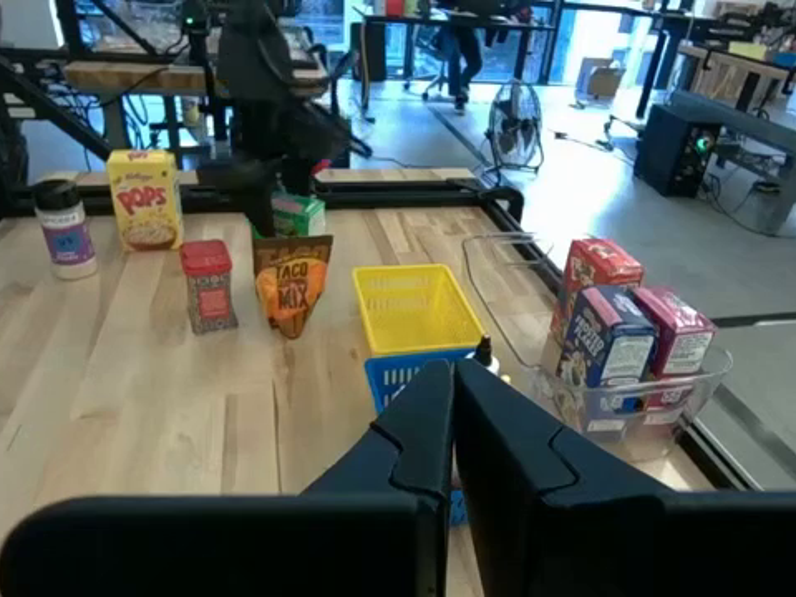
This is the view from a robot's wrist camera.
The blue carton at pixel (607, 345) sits 0.426 m from the camera.
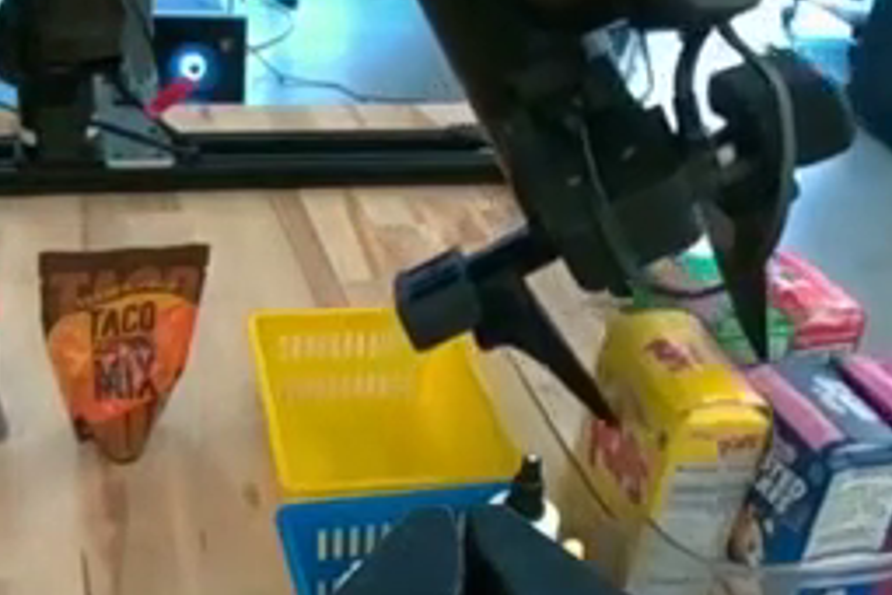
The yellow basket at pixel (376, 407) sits 0.630 m from the camera.
